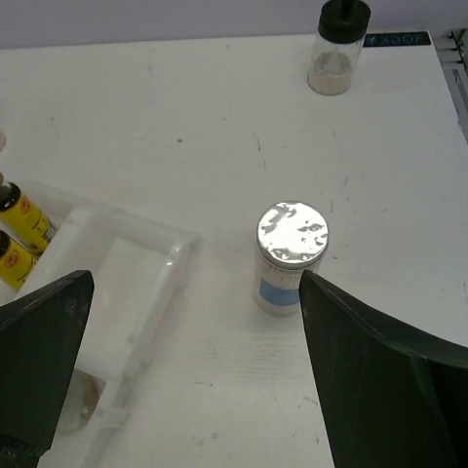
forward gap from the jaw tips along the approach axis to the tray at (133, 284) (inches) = 6.4
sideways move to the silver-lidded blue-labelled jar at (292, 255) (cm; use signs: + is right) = +6.8
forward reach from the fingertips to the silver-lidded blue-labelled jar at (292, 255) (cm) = 9.5
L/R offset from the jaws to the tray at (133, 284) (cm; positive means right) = -8.7
